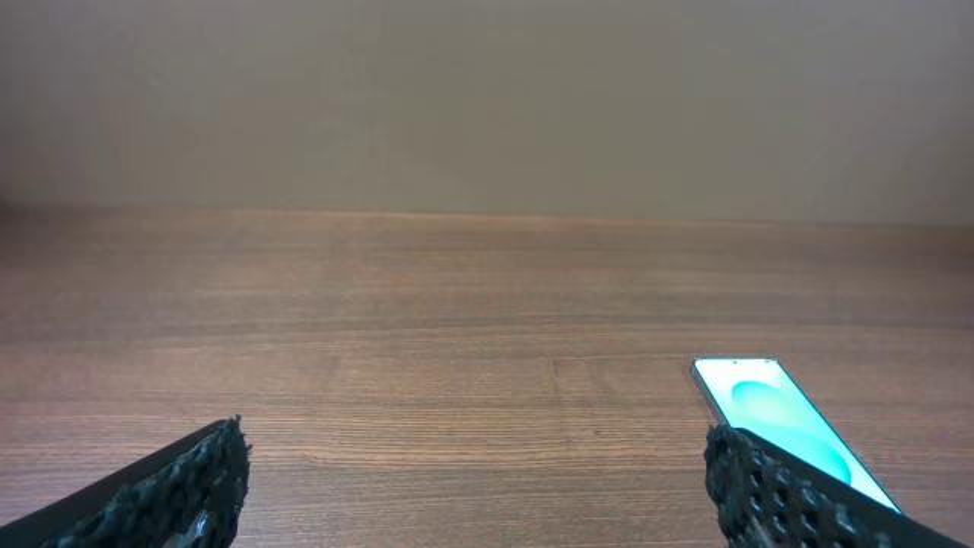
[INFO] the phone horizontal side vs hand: right
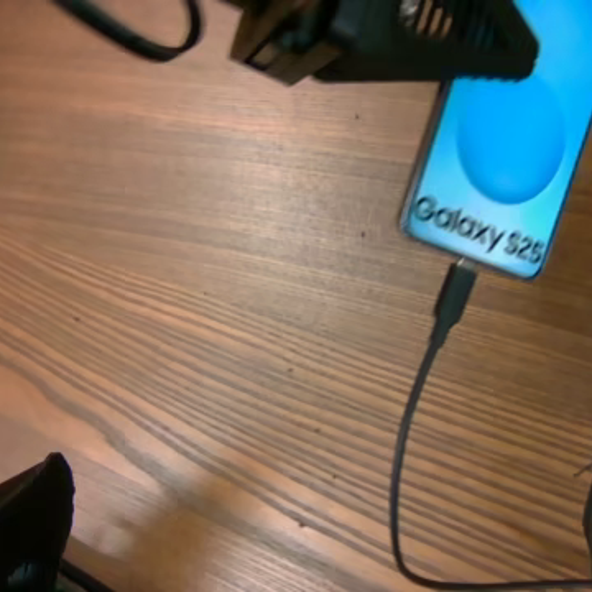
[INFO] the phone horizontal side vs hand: right
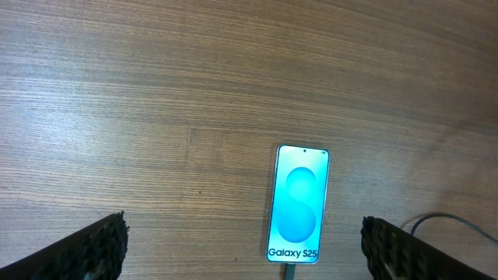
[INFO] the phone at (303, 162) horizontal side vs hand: right
